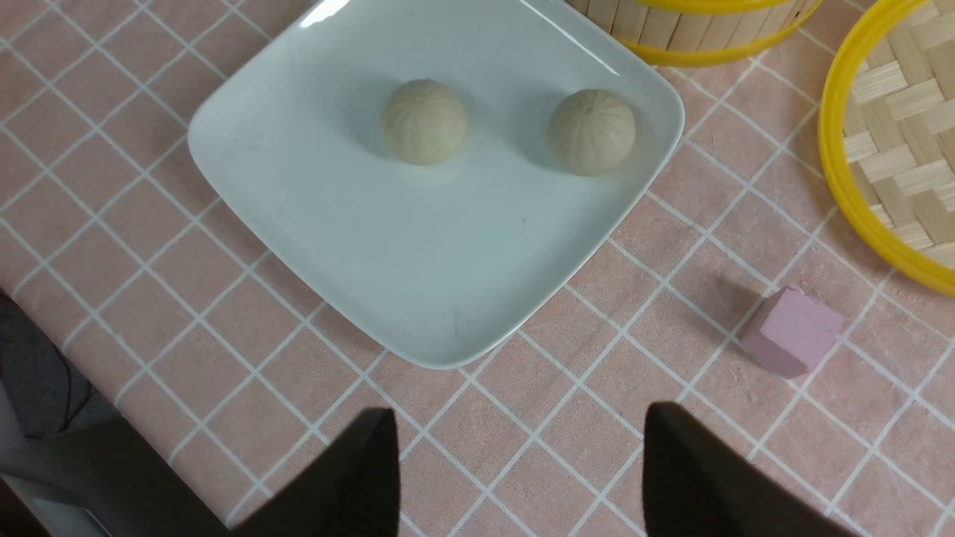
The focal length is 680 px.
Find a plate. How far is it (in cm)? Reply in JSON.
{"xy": [436, 248], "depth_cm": 41.0}
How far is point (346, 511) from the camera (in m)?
0.086
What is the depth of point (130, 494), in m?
0.492
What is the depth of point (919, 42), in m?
0.425
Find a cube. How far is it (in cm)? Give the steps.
Pixel: (791, 334)
Opposite edges: (767, 369), (814, 301)
Apparent size = √((814 - 767)² + (369 - 301)²) = 83 px
Actual size ≈ 4.7 cm
Depth = focal length × actual size / apparent size = 680 × 4.7 / 83 = 38.5 cm
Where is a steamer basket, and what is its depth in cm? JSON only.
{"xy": [681, 32], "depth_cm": 41.5}
